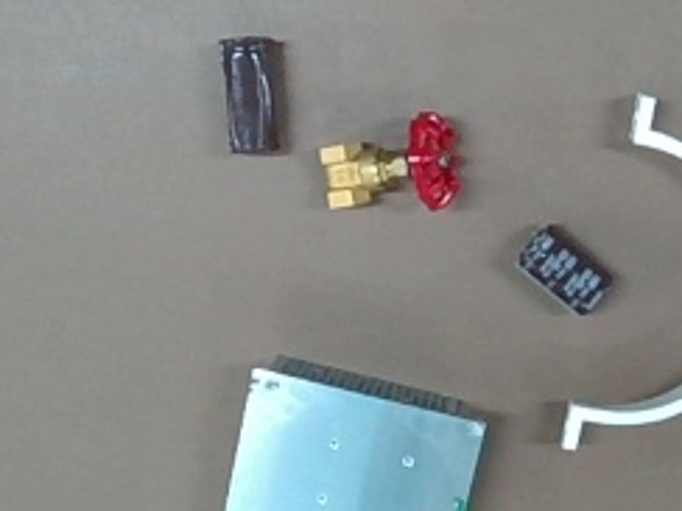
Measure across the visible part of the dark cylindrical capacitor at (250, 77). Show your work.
Actual size ≈ 6.1 cm
Edges: (249, 37), (254, 151)
Apparent size = √((254 − 249)² + (151 − 37)²) = 114 px
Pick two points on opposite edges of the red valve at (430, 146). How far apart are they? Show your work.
Actual size ≈ 5.1 cm
Edges: (425, 112), (441, 208)
Apparent size = √((441 − 425)² + (208 − 112)²) = 97 px
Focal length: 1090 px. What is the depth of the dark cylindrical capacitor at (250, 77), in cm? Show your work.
Distance = focal length × actual size ÷ apparent size = 1090 × 6.1 ÷ 114 = 58.3 cm
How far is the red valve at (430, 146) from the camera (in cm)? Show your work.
Distance = focal length × actual size ÷ apparent size = 1090 × 5.1 ÷ 97 = 57.3 cm
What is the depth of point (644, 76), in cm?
59.0
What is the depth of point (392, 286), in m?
0.62
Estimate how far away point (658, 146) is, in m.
0.57
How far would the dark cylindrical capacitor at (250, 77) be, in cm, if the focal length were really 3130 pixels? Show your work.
Distance = focal length × actual size ÷ apparent size = 3130 × 6.1 ÷ 114 = 167.5 cm
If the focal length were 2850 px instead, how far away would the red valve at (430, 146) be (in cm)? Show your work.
Distance = focal length × actual size ÷ apparent size = 2850 × 5.1 ÷ 97 = 149.8 cm
